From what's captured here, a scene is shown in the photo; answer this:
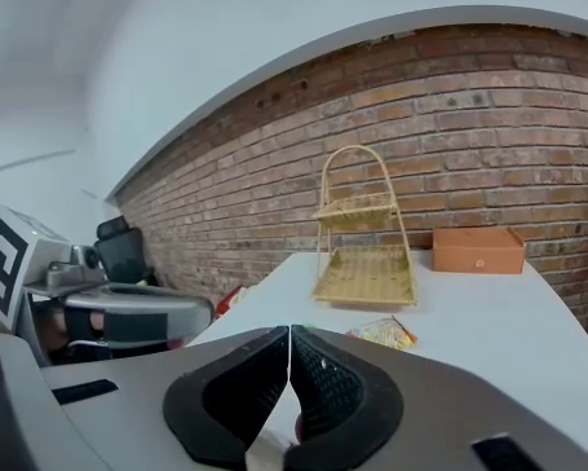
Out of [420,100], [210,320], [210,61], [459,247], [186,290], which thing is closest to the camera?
[210,320]

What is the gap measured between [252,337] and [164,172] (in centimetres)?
142.0

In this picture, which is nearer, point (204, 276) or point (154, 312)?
point (154, 312)

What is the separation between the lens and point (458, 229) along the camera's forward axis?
1.627 feet

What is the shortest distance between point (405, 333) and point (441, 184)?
1.533 feet

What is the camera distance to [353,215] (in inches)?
13.76

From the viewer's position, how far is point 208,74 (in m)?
0.58

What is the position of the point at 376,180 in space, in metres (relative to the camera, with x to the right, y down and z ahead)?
(0.268, -0.177, 0.593)

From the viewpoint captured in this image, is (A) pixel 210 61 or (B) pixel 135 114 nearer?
(A) pixel 210 61

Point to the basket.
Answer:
(365,246)

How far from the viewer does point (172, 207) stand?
120.4 cm

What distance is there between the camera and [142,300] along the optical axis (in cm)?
10.7

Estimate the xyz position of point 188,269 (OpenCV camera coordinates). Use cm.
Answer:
(-80.5, 26.4, 136.6)

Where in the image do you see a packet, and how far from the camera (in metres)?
(390, 334), 0.282 metres

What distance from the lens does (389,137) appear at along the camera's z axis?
53.1 centimetres

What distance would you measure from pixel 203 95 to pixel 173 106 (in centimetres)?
22.5

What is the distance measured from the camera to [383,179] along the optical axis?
58.3 centimetres

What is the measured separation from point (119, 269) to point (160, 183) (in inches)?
41.01

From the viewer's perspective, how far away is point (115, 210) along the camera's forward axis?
1876 millimetres
